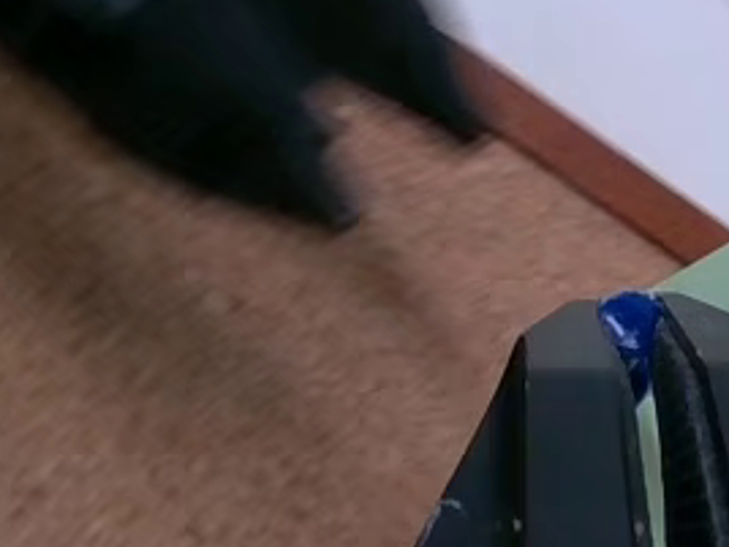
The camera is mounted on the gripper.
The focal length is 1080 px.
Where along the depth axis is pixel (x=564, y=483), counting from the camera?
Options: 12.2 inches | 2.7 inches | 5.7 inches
2.7 inches
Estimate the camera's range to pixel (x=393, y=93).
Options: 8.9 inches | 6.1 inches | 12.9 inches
6.1 inches
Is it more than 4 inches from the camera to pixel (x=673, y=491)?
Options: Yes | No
No
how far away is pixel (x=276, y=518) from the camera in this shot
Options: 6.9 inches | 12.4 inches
6.9 inches
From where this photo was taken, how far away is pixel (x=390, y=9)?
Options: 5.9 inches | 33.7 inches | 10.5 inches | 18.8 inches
5.9 inches
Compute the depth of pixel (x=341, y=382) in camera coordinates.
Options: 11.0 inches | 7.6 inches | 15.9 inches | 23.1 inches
7.6 inches
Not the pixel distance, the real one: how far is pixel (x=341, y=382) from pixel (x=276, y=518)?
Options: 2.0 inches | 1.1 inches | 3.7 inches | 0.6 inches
1.1 inches
